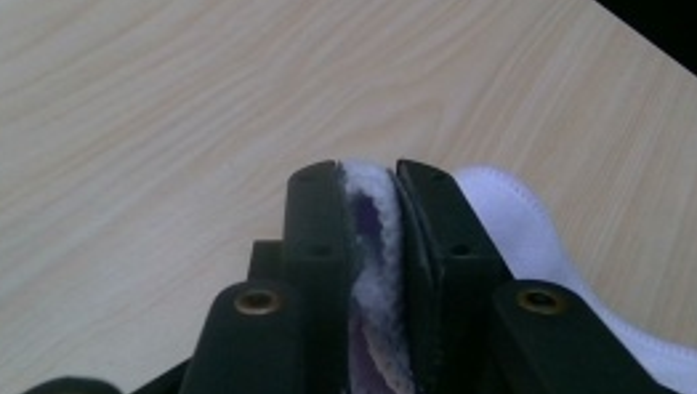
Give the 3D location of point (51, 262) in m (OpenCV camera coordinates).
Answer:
(-0.094, 0.021, 0.177)

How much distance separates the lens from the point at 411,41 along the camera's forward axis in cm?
30.3

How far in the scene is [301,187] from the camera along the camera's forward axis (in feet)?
0.324

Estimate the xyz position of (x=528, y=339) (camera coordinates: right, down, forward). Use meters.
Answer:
(0.019, 0.015, 0.064)

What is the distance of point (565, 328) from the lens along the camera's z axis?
6.7 centimetres

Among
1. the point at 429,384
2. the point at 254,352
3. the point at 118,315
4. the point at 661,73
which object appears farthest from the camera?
the point at 661,73

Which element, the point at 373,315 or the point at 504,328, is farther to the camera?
the point at 373,315

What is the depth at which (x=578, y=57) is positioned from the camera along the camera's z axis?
35.6 cm

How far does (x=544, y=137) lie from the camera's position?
30.3 cm

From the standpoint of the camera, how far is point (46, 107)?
20.3 centimetres

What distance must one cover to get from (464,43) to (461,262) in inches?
10.44

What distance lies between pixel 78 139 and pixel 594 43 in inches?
12.39

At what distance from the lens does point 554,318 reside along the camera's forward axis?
69 millimetres

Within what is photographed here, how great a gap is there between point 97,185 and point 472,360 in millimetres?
158

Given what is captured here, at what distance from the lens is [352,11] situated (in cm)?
29.8

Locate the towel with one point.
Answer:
(533, 240)

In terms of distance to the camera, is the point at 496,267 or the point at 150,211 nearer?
the point at 496,267

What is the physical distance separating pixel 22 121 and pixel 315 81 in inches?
4.81
